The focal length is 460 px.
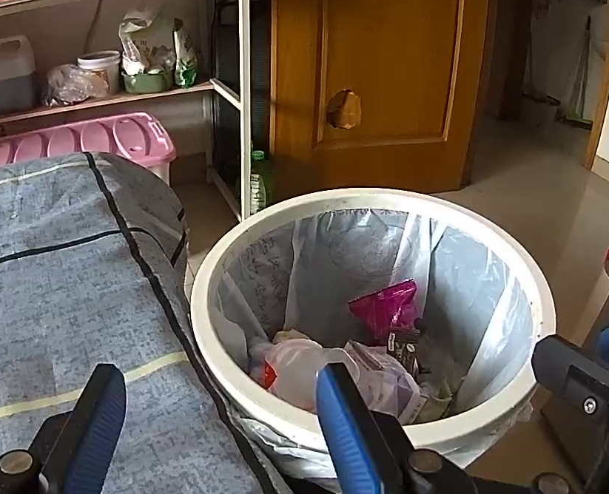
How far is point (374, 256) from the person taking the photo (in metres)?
0.40

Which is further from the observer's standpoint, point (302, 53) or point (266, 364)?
point (302, 53)

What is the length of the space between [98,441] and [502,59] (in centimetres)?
301.8

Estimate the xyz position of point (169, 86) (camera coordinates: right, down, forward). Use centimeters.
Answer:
(-37.4, -46.5, 120.4)

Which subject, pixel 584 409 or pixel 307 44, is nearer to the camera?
pixel 584 409

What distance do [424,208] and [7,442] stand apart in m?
0.34

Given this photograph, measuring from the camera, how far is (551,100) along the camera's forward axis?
9.163ft

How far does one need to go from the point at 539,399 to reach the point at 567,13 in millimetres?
3096

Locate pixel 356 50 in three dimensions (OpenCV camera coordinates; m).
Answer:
(0.167, -0.567, 1.235)

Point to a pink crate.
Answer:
(81, 145)

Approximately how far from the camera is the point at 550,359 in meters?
0.14

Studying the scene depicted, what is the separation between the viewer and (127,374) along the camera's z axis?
22.8cm

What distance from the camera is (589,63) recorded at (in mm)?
2918

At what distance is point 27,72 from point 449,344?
47.61 inches

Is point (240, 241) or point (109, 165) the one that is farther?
point (109, 165)

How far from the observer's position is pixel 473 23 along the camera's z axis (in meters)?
1.32

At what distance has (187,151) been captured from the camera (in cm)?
147.3

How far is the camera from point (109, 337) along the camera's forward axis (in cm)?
24.9
